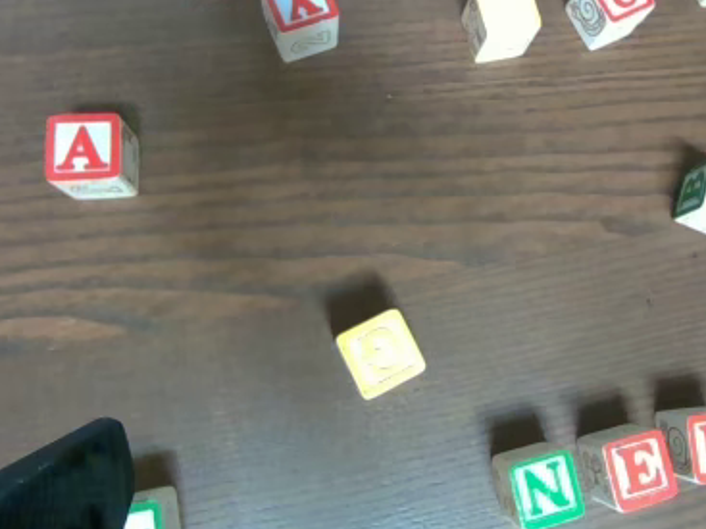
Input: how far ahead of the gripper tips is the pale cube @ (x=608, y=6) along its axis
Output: 27.4 cm
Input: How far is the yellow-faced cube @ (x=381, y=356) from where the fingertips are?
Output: 17.6 cm
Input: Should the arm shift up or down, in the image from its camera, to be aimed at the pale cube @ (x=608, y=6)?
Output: up
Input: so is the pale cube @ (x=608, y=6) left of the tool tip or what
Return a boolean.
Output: false
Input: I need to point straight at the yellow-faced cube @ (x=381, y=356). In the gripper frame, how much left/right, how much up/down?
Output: 1.9 cm to the left, 9.3 cm down
